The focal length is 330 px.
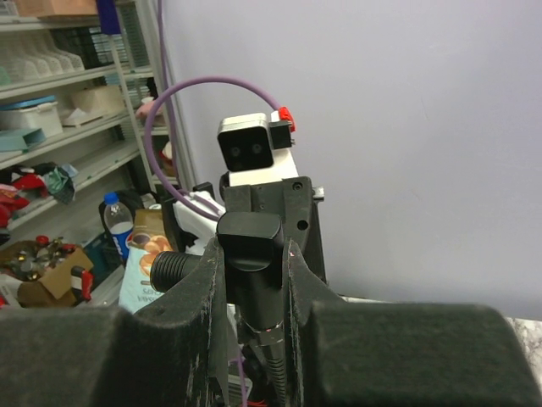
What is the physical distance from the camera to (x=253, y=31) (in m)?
0.586

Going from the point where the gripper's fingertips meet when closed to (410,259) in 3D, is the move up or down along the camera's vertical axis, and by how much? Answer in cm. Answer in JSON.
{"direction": "down", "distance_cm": 9.4}

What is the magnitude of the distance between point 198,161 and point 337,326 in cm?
73.7

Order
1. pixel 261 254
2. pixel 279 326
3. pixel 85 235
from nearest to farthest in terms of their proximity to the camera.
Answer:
pixel 261 254 → pixel 279 326 → pixel 85 235

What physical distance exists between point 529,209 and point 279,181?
0.551 meters

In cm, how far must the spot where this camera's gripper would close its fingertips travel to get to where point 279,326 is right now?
3.6

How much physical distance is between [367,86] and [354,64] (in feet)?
0.137

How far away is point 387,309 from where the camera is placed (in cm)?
3.4

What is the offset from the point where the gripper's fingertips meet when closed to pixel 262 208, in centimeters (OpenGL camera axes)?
(-0.2, 1.7, -11.5)

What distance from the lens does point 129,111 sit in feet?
8.106

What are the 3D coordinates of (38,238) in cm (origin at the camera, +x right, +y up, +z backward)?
(-144.0, -20.4, -201.6)

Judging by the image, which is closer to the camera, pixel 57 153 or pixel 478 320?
pixel 478 320

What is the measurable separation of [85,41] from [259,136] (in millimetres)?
2713

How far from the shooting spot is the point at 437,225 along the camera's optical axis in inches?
25.56

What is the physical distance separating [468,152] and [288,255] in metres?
0.568

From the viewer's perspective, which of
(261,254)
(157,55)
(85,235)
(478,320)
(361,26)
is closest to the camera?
(478,320)

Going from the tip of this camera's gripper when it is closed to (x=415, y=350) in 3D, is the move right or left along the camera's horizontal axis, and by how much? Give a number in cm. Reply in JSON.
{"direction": "right", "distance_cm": 2.0}

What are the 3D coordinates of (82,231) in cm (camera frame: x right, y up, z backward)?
(-141.9, -19.1, -245.4)

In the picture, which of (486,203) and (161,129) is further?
(161,129)

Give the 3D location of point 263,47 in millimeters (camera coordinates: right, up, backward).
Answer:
(-17, 283, -593)

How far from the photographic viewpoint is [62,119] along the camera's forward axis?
2.143m

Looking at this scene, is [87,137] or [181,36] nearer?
[181,36]

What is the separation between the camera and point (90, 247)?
2.120m

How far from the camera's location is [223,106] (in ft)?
2.171

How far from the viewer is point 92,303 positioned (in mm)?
830

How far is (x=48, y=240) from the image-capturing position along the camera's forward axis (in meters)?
2.020

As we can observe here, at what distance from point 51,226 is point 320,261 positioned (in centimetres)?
249.0
